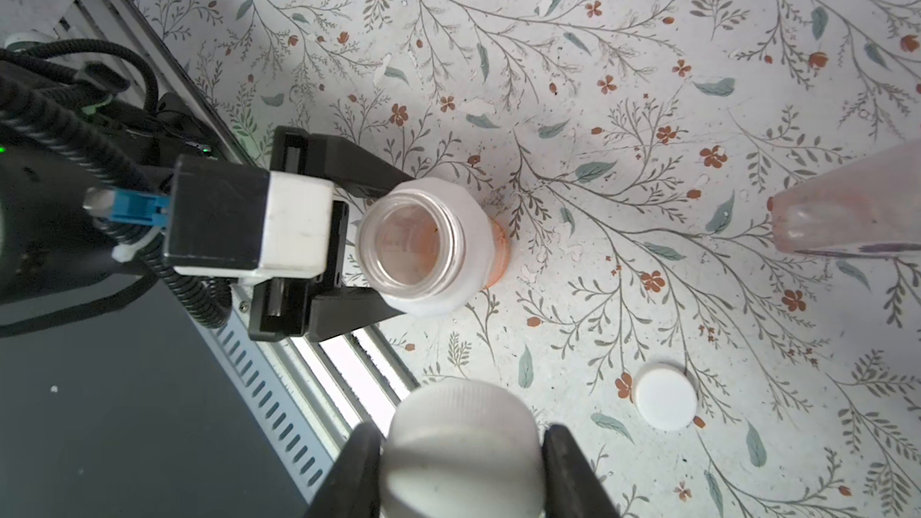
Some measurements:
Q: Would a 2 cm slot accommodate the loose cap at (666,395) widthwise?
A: No
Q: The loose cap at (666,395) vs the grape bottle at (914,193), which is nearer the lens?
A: Of the two, the loose cap at (666,395) and the grape bottle at (914,193), the one nearest the camera is the grape bottle.
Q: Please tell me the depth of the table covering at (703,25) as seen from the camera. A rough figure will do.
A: The table covering at (703,25) is at a depth of 31 cm.
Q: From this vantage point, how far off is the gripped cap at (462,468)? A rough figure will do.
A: From the viewpoint of this photo, the gripped cap at (462,468) is 8 cm away.
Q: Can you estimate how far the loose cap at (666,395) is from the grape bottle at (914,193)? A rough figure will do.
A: The actual distance between the grape bottle at (914,193) and the loose cap at (666,395) is close to 17 cm.
